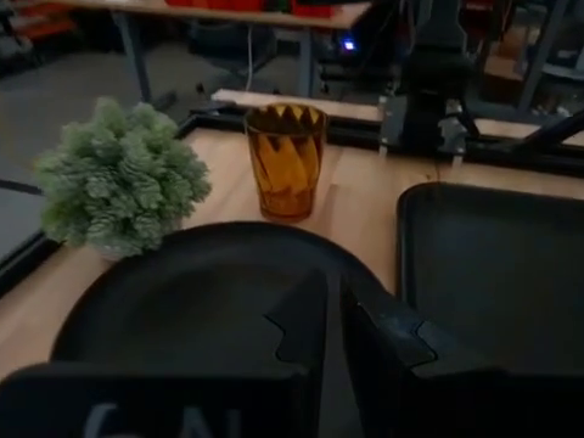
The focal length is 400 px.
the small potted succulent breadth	14.1 cm
